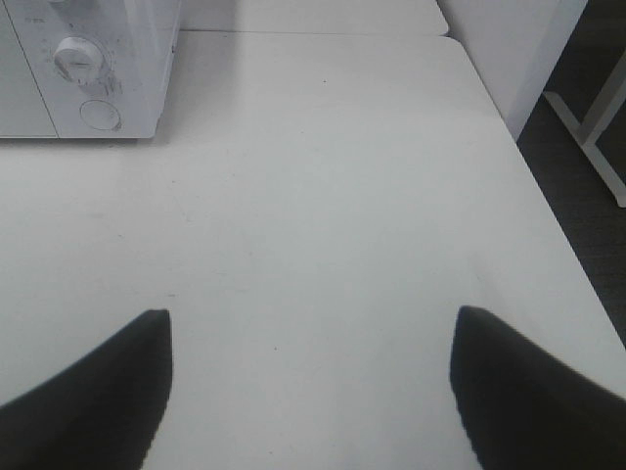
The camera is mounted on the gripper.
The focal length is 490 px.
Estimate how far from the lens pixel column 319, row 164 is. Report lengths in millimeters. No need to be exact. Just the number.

518

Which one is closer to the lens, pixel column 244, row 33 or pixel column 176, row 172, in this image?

pixel column 176, row 172

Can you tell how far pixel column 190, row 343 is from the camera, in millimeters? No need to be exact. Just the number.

377

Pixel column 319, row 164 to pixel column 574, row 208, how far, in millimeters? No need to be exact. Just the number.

1299

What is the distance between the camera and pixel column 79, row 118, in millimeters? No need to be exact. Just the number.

475

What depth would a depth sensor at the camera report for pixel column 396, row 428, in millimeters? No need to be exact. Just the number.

346

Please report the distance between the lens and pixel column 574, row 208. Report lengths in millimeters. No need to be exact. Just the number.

1535

